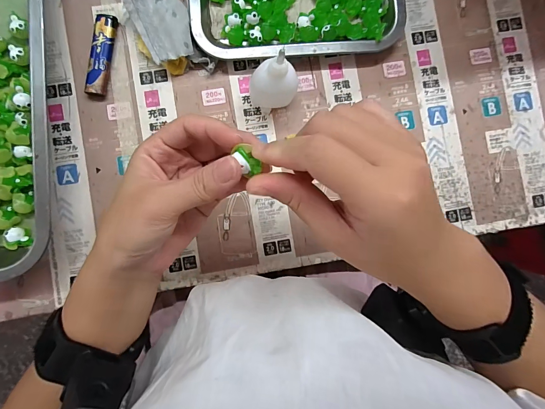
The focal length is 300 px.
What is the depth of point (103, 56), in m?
0.293
